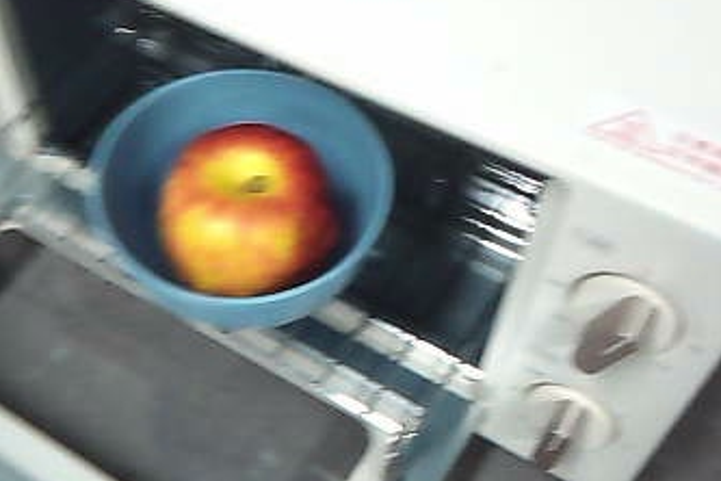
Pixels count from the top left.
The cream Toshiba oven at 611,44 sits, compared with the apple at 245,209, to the right in the photo.
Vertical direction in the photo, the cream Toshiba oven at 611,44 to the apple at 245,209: down.
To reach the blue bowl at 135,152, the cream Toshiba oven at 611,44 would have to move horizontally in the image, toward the left.
